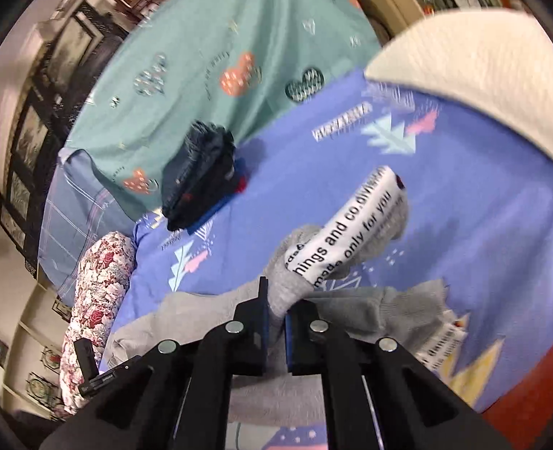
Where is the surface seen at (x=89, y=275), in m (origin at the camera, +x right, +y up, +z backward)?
(-0.874, -0.231, -0.743)

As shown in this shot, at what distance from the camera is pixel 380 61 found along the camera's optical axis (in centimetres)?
44.9

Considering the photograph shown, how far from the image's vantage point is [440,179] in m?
0.247

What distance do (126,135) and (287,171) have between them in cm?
66.8

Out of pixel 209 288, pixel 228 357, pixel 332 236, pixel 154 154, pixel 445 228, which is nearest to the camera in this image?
pixel 228 357

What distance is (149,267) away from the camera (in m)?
0.696

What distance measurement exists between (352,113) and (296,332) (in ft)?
1.876

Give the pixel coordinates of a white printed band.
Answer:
(352,229)

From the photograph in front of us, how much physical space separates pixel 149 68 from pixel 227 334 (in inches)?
34.01

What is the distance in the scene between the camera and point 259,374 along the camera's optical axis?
0.064 metres

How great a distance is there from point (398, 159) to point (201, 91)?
2.118 ft

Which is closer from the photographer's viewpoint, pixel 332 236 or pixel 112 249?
pixel 332 236

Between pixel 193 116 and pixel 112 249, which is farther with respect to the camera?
pixel 112 249

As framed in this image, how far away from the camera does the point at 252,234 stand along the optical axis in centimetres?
45.0

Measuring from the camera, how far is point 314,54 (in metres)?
0.586

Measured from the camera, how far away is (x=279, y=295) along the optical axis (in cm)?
9.3

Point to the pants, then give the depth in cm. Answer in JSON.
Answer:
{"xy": [290, 280], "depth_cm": 9.2}

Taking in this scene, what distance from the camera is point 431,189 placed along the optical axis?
25.0 cm

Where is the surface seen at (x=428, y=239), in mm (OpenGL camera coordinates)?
(175, -16, -213)
